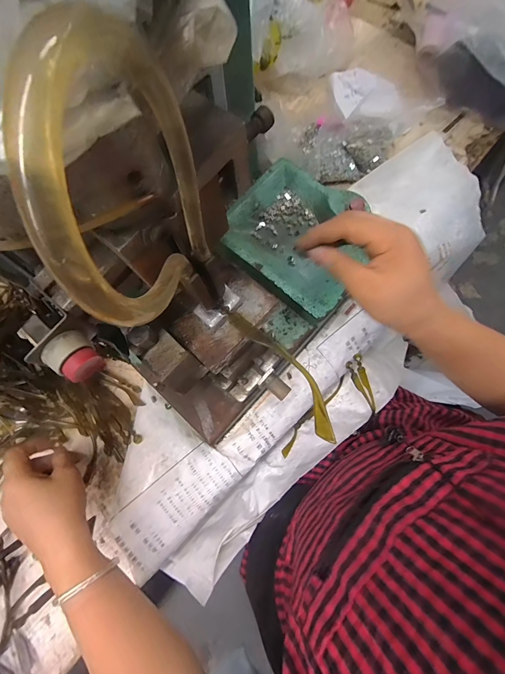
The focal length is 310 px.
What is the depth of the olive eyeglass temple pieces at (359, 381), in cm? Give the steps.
Edge pixels: (354, 356), (373, 414)
Actual size ~ 9.4 cm
Apparent size = sqrt((373 - 354)**2 + (414 - 356)**2) = 61 px
Depth = focal length * actual size / apparent size = 310 * 9.4 / 61 = 47.8 cm
